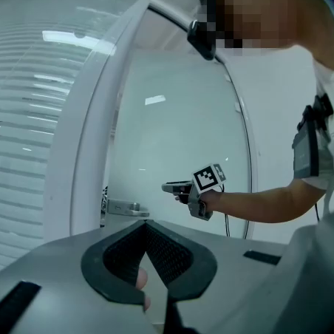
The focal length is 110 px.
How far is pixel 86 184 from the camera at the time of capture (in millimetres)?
124

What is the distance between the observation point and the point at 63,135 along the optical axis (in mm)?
114

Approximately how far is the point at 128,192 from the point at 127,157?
0.21 m

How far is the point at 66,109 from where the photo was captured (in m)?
0.12

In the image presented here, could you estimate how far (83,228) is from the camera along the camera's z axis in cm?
11.5

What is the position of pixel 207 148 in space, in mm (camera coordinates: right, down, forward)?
(222, -98, 614)

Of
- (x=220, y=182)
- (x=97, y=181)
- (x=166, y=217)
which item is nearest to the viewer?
(x=97, y=181)

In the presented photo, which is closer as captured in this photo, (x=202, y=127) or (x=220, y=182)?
(x=220, y=182)

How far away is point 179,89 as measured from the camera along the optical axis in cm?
67.4

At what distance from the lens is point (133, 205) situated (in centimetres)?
56.0

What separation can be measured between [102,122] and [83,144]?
0.146 ft

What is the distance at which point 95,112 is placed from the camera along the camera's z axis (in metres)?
0.14

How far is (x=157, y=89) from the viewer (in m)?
0.68

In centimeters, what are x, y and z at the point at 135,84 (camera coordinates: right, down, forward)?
(-20.2, -61.0, 68.7)

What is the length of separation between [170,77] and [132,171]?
2.346 feet

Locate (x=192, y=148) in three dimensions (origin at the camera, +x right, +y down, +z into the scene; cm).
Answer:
(14.3, -9.7, 61.0)

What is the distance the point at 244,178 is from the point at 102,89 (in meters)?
0.78

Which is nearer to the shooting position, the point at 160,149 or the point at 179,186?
the point at 179,186

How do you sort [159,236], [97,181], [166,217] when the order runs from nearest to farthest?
[159,236]
[97,181]
[166,217]

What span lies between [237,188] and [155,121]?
608mm

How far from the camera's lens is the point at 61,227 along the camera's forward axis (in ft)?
0.33

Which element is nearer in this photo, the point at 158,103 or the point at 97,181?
the point at 97,181

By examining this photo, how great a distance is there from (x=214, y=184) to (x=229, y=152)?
41.8 centimetres
